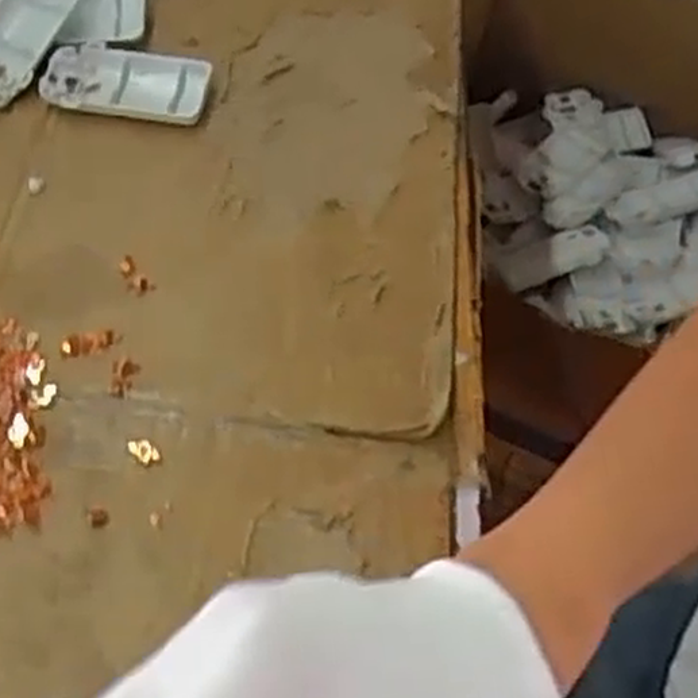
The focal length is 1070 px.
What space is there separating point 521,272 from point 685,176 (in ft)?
0.544

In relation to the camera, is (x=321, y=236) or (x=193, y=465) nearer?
(x=193, y=465)

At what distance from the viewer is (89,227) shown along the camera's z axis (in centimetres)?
53.7

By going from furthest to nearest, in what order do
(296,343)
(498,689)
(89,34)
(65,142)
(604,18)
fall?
(604,18)
(89,34)
(65,142)
(296,343)
(498,689)

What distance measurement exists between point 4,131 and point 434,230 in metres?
0.244

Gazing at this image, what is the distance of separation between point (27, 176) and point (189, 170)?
3.44 inches

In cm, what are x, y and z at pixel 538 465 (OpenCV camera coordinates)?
(14.2, 8.6, 85.6)

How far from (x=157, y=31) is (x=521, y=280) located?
356 mm

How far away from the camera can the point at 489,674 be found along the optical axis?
0.293 metres

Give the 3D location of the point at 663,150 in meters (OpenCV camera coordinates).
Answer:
(0.268, -0.172, 0.940)

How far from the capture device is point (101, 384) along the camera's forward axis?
487 millimetres

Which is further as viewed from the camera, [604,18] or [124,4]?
[604,18]

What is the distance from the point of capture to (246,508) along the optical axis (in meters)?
0.460

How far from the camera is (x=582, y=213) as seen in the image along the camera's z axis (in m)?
0.875

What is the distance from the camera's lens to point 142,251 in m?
0.529

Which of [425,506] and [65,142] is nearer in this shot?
[425,506]

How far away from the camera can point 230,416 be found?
48.2cm

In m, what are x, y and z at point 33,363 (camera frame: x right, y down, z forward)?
(-0.147, 0.007, 0.486)

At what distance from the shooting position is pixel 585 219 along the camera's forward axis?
0.871 metres

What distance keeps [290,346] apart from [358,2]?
257 millimetres

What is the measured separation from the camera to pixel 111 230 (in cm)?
53.8

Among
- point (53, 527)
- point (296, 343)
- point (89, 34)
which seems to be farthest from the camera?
point (89, 34)

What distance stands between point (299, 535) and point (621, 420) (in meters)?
0.142
